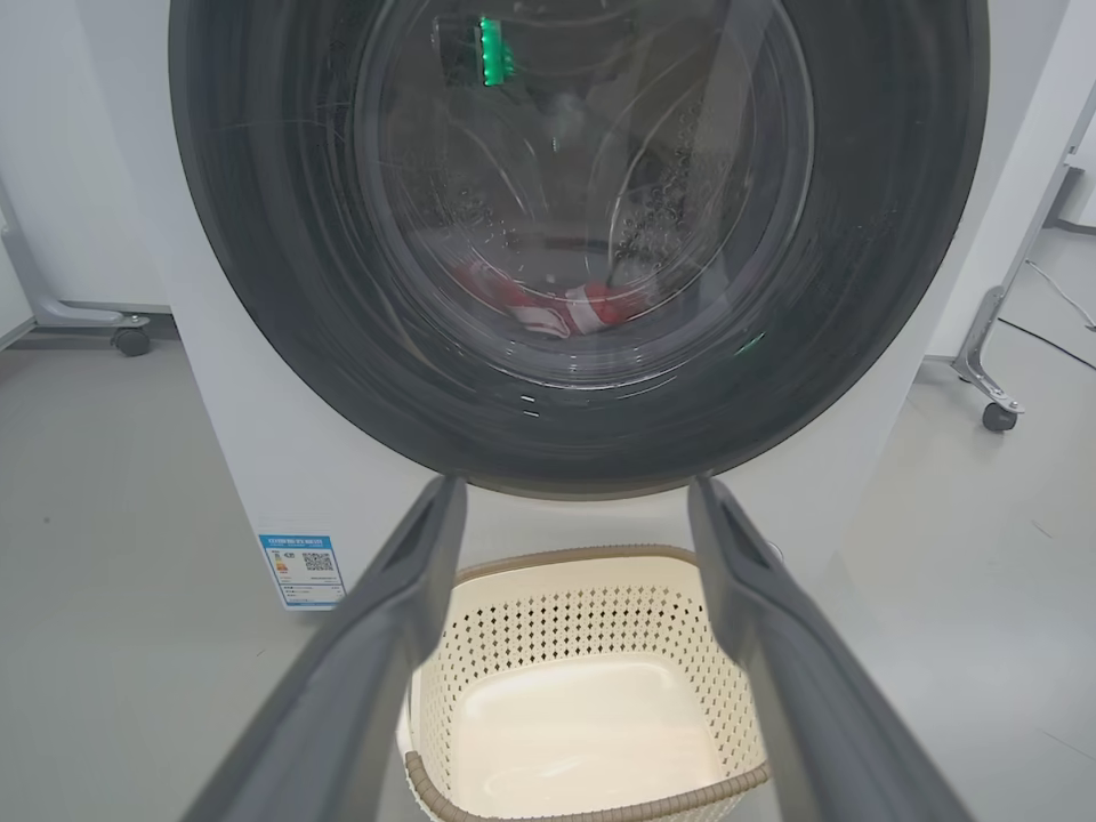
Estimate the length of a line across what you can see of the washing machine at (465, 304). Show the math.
Real size ≈ 55.0 cm
Endpoints: (171, 304), (941, 304)
Size in pixels = 941 − 171 = 770 px
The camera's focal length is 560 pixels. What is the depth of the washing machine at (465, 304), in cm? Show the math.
Distance from the camera = focal length × real size / size in pixels = 560 × 55.0 / 770 = 40.0 cm
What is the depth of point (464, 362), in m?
0.40
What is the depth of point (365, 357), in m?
0.38
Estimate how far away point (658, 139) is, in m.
0.39
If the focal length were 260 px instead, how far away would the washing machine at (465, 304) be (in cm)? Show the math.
Distance from the camera = focal length × real size / size in pixels = 260 × 55.0 / 770 = 18.6 cm
